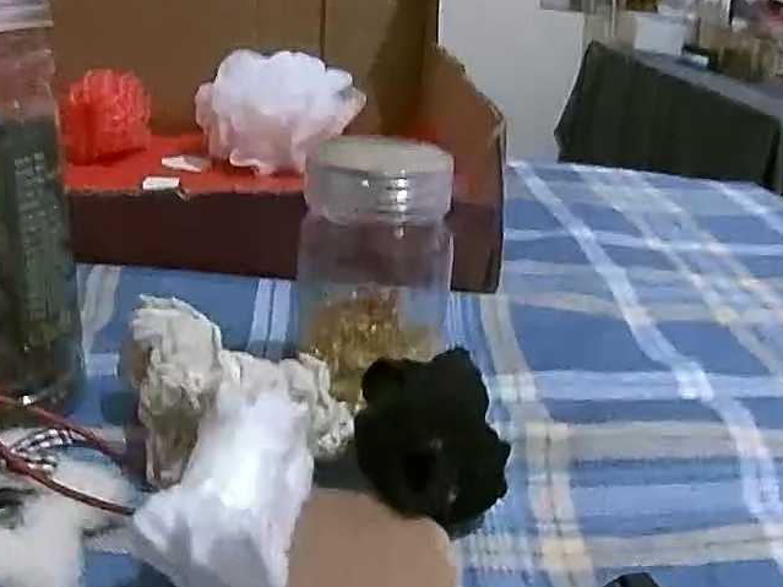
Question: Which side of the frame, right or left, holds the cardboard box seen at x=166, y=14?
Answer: left

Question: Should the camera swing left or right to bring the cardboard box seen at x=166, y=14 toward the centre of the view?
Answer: left

